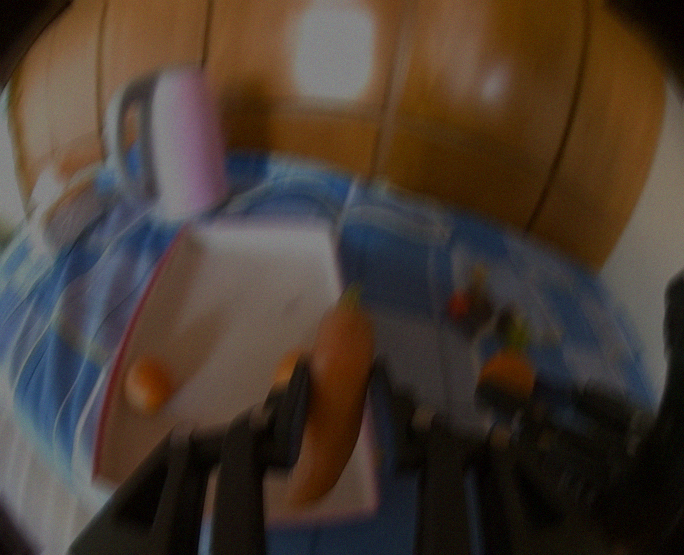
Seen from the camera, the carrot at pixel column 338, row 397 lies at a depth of 10.1cm.
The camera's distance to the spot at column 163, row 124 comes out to 22.3cm.
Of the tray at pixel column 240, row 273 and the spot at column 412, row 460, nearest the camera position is the spot at column 412, row 460.
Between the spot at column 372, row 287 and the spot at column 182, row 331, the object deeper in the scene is the spot at column 372, row 287.
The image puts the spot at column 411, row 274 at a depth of 32.4cm.
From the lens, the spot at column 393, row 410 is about 8.3cm away.
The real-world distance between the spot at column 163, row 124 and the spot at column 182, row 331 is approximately 26.7cm.
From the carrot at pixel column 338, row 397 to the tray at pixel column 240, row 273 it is 21.3cm.
